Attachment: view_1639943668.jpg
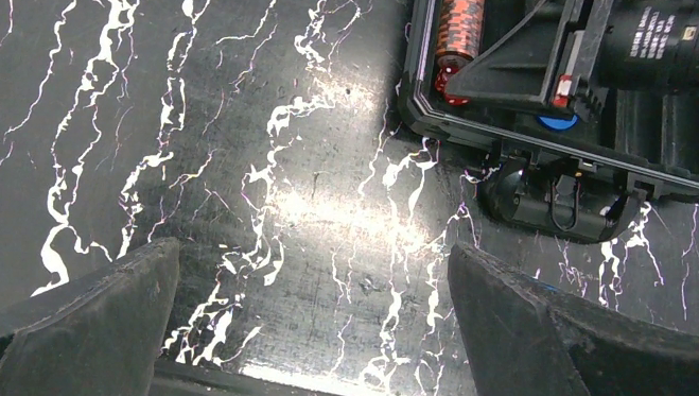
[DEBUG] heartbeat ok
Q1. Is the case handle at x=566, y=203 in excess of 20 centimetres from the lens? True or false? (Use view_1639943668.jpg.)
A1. true

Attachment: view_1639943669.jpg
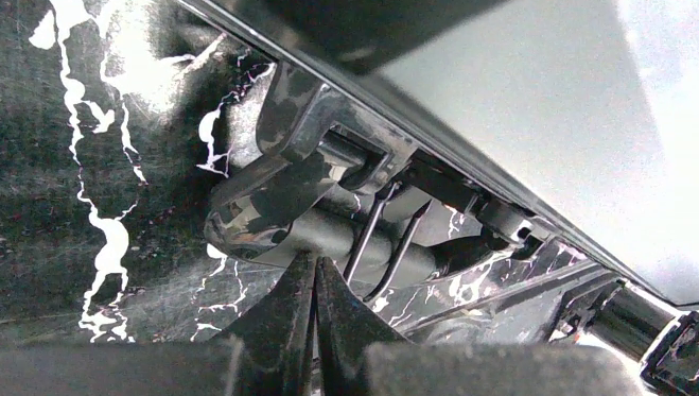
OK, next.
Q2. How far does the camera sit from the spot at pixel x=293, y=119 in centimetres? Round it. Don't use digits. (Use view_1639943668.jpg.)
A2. thirty-nine centimetres

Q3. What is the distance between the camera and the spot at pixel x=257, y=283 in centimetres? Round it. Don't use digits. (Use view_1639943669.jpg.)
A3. seventeen centimetres

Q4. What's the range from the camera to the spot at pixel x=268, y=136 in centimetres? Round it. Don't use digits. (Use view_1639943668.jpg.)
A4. thirty-eight centimetres

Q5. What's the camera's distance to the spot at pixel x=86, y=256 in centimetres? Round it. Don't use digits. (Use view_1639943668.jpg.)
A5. thirty-three centimetres

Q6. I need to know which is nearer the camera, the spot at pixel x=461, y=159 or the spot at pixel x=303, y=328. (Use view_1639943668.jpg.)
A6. the spot at pixel x=303, y=328

